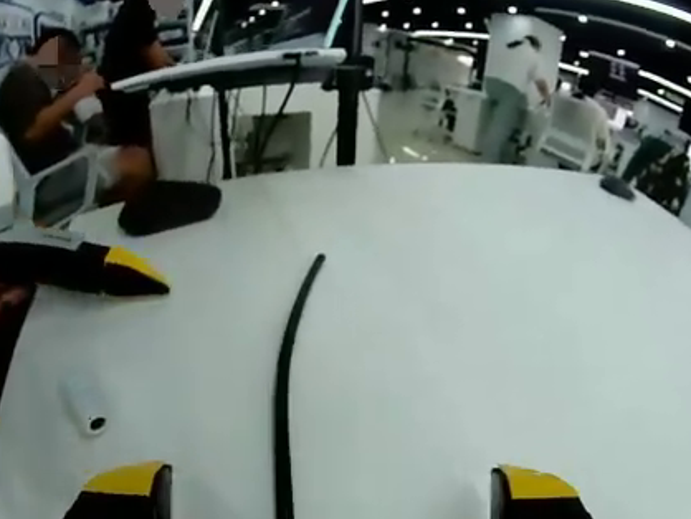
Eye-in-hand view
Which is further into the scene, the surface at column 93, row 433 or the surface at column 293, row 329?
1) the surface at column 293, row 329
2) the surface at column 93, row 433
1

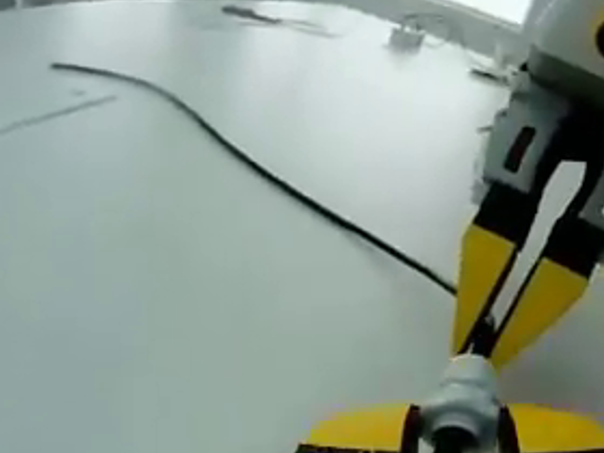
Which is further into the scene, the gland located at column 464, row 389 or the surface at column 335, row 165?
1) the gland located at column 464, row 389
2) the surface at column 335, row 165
2

